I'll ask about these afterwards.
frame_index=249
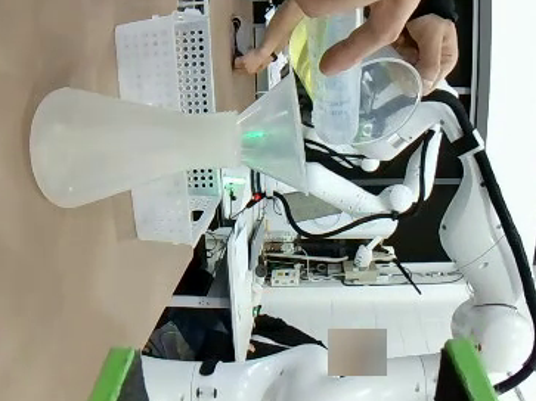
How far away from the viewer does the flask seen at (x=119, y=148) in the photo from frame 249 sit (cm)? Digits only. 41.2
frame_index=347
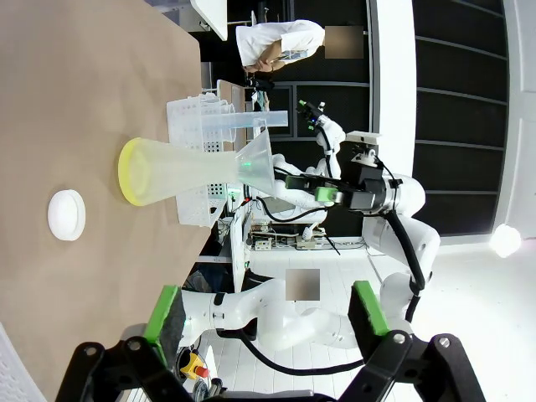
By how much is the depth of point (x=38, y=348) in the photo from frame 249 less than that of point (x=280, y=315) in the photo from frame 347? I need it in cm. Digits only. 37.6
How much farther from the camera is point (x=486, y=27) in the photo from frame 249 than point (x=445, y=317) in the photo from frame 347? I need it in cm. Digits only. 67.2
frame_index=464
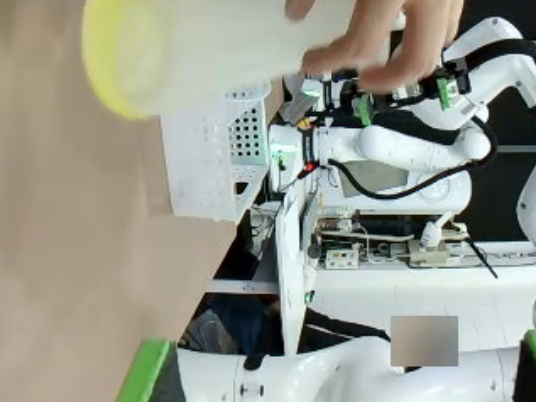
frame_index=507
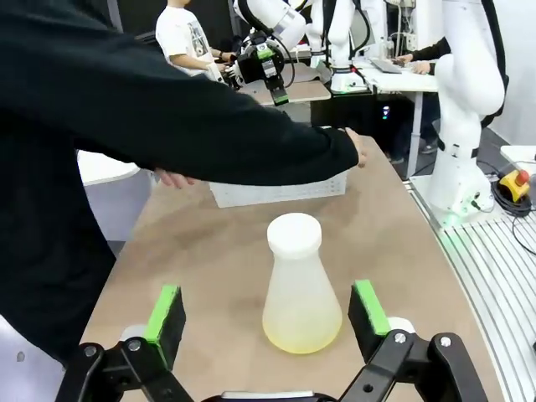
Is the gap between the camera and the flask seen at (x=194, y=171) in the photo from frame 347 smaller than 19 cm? No
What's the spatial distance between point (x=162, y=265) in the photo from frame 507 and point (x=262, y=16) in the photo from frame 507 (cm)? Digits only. 53.8
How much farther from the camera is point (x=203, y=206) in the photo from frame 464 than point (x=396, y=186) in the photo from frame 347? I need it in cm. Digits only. 10.8
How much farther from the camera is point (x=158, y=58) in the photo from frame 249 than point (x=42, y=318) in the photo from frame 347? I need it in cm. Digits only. 36.2
